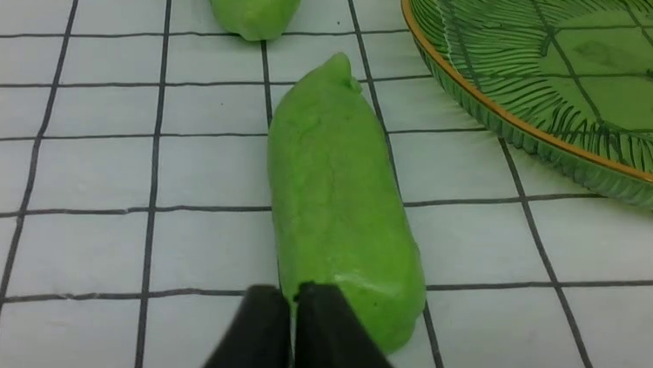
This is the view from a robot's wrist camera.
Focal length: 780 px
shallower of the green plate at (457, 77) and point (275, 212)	Point (275, 212).
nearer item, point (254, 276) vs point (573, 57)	Point (254, 276).
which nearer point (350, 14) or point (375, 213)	Point (375, 213).
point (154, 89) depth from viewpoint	13.7 in.
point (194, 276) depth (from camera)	10.9 in.
